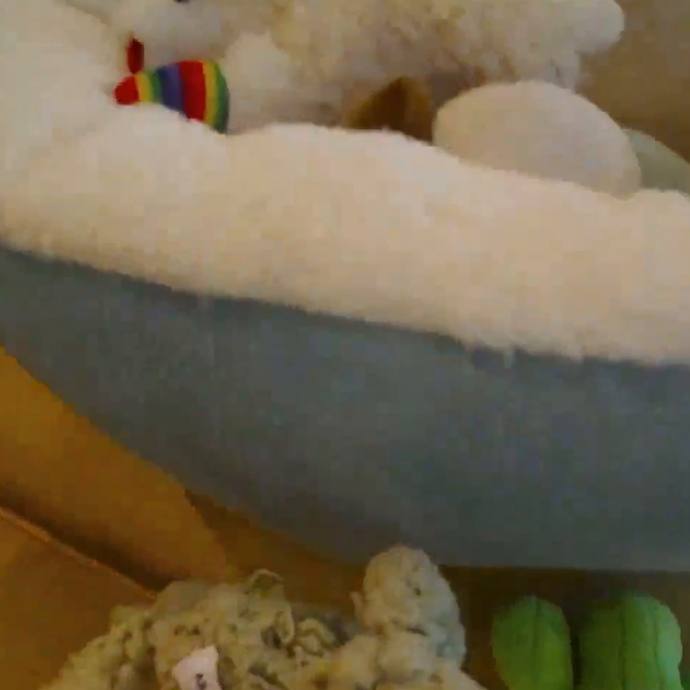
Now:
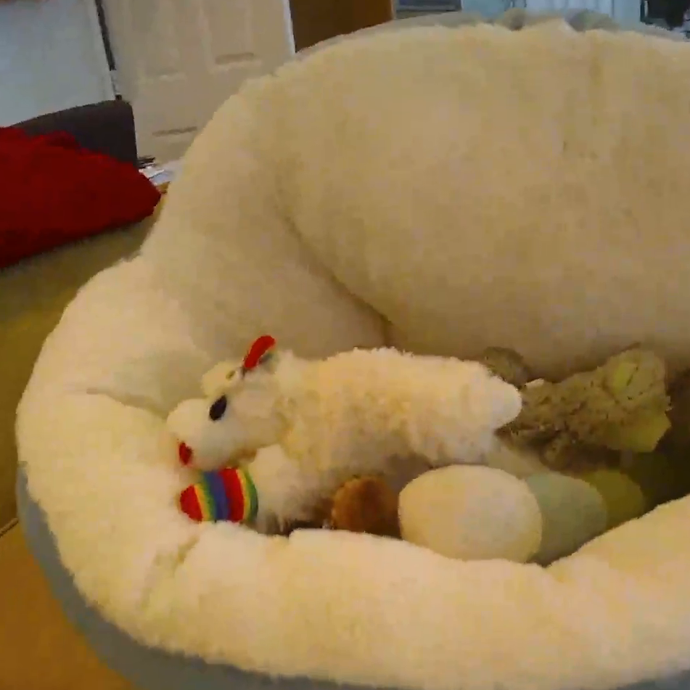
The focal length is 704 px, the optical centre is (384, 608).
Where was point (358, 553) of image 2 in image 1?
[364, 150]
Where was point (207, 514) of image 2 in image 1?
[145, 102]
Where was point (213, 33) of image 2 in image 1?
out of view
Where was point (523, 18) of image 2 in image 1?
out of view
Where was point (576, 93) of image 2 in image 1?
out of view
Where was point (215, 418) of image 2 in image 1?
out of view
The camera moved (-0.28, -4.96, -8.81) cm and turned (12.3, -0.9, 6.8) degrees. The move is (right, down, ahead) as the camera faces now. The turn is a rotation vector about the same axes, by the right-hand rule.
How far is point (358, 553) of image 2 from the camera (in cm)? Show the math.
Match in image 1: (364, 150)
Lens distortion: too large to triangulate
Depth by eye ~ 25.5 cm
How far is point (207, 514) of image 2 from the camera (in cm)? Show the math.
Match in image 1: (145, 102)
Lens distortion: too large to triangulate
Depth by eye ~ 28.8 cm
